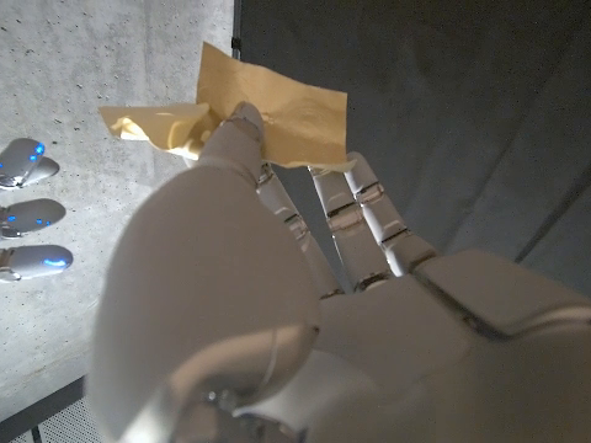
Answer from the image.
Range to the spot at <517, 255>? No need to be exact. 0.40 m
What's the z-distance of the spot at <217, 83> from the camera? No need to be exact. 0.13 m
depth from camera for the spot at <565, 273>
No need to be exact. 0.37 m
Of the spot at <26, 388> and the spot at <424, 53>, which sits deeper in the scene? The spot at <26, 388>
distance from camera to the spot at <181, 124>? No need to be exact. 0.11 m
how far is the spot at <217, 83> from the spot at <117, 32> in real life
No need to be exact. 0.70 m
